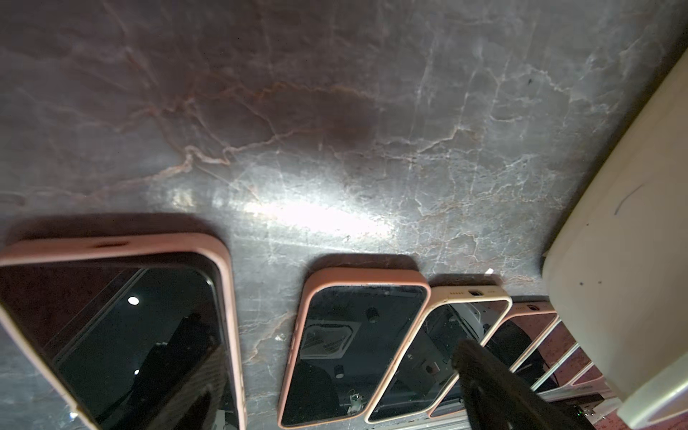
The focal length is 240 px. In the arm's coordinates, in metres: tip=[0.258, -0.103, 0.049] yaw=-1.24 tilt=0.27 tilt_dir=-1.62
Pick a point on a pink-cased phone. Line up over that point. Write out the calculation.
Pink-cased phone: at (77, 251)
Where the gripper would land: (326, 289)
Gap right in the image: about -0.088 m
Gap up in the image: about 0.037 m
Image right, in the arm's axes = (cos(yaw), sin(yaw)) = (cos(-1.24), sin(-1.24)) = (0.325, -0.946)
Image up, in the arm's axes = (-sin(yaw), cos(yaw)) = (0.946, 0.325)
Move = gap right * image right + gap up * image up = -0.088 * (0.325, -0.946) + 0.037 * (0.946, 0.325) = (0.006, 0.095) m
Target = tip + move = (0.258, -0.103) + (0.006, 0.095) = (0.264, -0.008) m
Distance to move = sqrt(0.006^2 + 0.095^2) = 0.095 m
Lined up already (within 0.02 m)? 0.095 >= 0.02, so no
